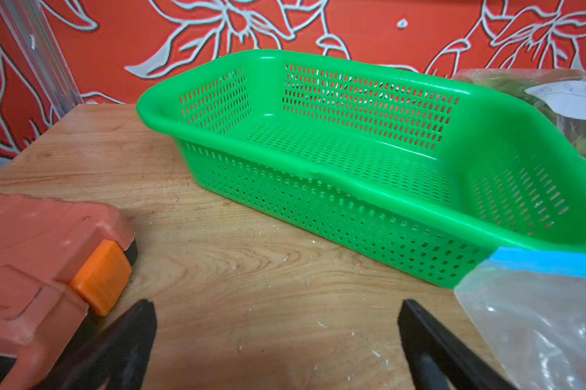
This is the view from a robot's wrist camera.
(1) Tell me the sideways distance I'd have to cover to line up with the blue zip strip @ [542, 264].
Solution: Right 13.1 centimeters.
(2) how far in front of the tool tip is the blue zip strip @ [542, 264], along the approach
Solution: 2.5 centimeters.
